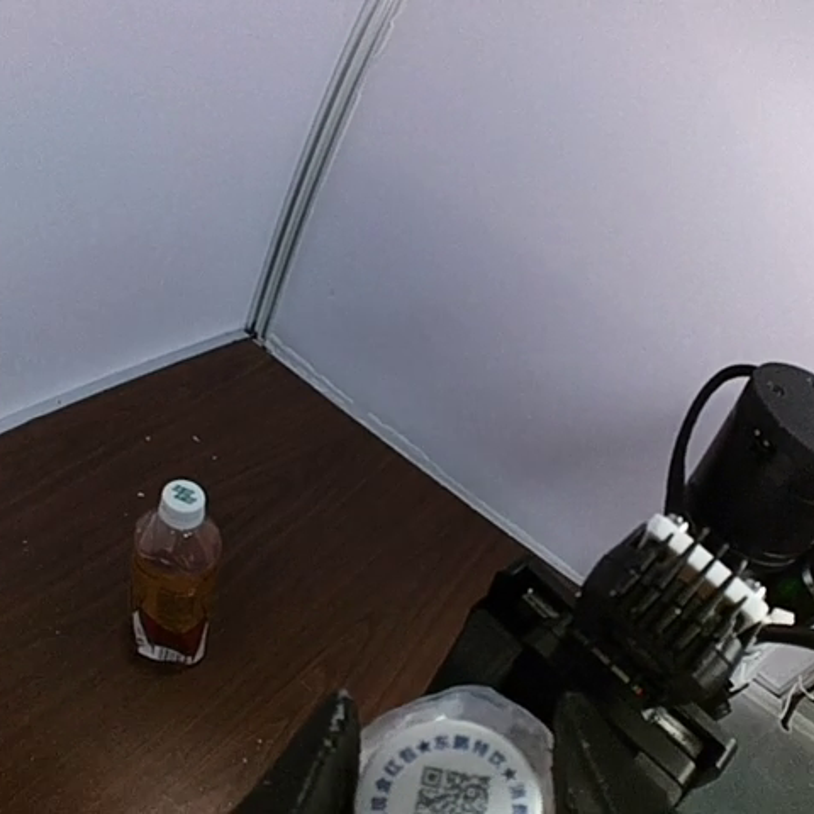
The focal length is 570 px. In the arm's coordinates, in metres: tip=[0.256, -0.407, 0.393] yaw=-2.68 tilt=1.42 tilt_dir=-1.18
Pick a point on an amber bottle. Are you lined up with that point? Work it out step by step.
Amber bottle: pixel (173, 579)
Where the gripper would land if lowered vertically: below the picture
Error right in the picture ≈ -0.099 m
Error up in the picture ≈ 0.181 m
Picture right, in the arm's axes = (cos(yaw), sin(yaw)) = (cos(-2.68), sin(-2.68)) = (-0.895, -0.445)
Picture up, in the arm's axes = (-sin(yaw), cos(yaw)) = (0.445, -0.895)
Move = error right × picture right + error up × picture up = -0.099 × (-0.895, -0.445) + 0.181 × (0.445, -0.895) = (0.169, -0.118) m
New position = tip + move = (0.256, -0.407) + (0.169, -0.118) = (0.425, -0.525) m
Length of the move = √(0.169² + (-0.118)²) = 0.206 m
Lined up (within 0.02 m)? 0.206 ≥ 0.02, so no
